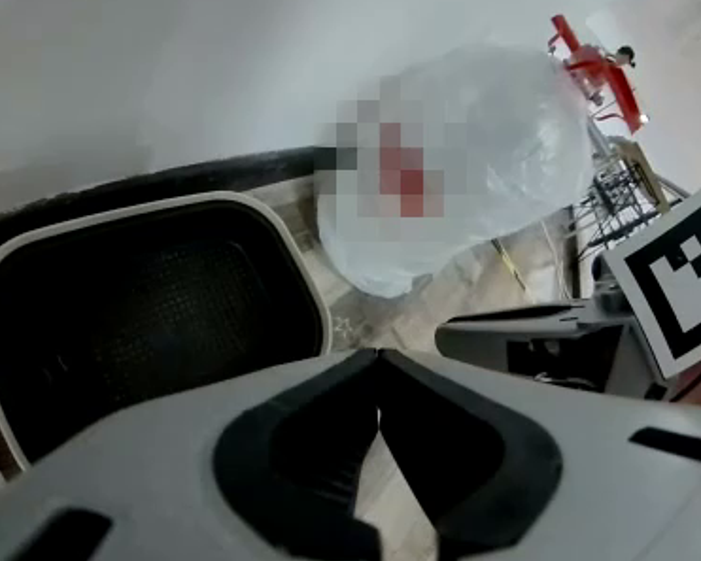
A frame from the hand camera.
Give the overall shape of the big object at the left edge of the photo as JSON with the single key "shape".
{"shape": "rounded rectangle"}
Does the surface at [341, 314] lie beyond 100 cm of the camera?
nope
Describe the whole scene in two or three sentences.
A gripper with black fingers points toward a floor next to a pale wall, with an open, dark bin on the left. A cloudy, translucent plastic bag sits near the middle, and part of it is hidden by pixelation. On the right are a second gripper-like part, a black-and-white marker, and some red and metal equipment.
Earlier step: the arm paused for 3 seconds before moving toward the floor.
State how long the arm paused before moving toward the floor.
3 seconds
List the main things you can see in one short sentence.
I can see a black bin with a pale rim, a cloudy plastic bag, black gripper fingers, a black-and-white marker, and some red and metal equipment.
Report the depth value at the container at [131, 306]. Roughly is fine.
24 cm
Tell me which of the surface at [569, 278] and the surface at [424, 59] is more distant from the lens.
the surface at [569, 278]
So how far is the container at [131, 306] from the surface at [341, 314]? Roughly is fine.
33 cm
